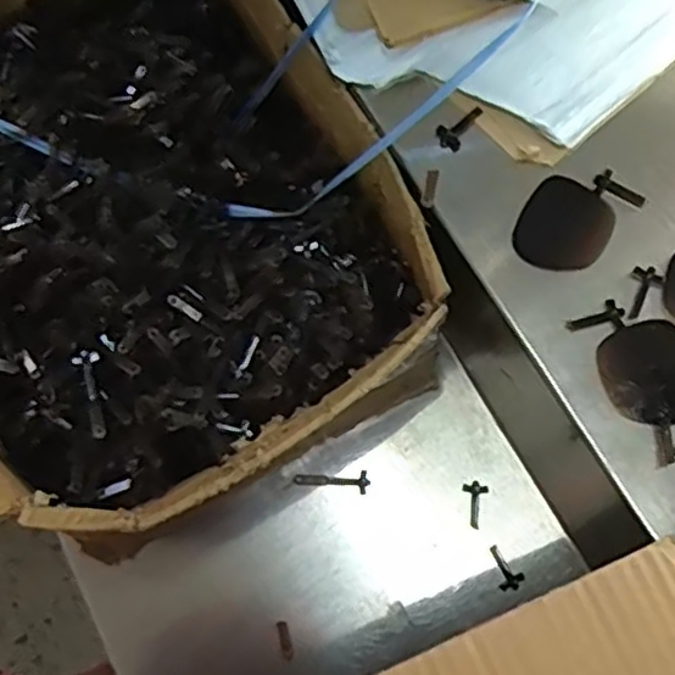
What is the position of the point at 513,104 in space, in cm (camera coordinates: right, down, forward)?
(10.0, -13.3, 44.3)

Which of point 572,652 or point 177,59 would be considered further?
point 177,59

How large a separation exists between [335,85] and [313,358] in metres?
0.166

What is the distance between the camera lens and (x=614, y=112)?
44.2 cm

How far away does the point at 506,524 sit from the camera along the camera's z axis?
0.515 meters

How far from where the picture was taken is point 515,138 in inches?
17.33

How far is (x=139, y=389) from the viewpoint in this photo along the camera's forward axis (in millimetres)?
457

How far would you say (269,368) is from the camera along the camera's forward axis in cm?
46.3

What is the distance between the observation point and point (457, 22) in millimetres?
447

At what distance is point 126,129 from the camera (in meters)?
0.494

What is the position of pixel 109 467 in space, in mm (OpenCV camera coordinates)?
(-134, 76, 456)

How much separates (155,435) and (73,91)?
232 mm

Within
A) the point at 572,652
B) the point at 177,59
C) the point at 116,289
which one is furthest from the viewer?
the point at 177,59

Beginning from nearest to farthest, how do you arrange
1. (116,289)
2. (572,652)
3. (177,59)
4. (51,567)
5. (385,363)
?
(572,652)
(385,363)
(116,289)
(177,59)
(51,567)

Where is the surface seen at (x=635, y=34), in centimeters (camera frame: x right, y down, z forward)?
(17.4, -17.7, 45.4)

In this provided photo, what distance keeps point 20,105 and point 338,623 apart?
0.398m

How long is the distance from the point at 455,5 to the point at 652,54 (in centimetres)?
11.9

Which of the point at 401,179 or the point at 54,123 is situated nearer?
the point at 401,179

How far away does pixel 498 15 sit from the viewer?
1.452 feet

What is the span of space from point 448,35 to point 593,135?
0.329 ft

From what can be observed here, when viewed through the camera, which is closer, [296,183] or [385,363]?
[385,363]

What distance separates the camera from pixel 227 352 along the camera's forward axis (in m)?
0.466

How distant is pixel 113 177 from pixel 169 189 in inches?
1.57
